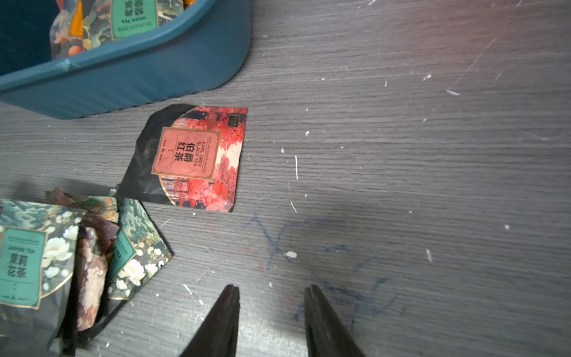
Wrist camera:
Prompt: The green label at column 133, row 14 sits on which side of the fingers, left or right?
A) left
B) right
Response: A

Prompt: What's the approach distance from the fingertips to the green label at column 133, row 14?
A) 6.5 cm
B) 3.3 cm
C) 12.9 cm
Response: C

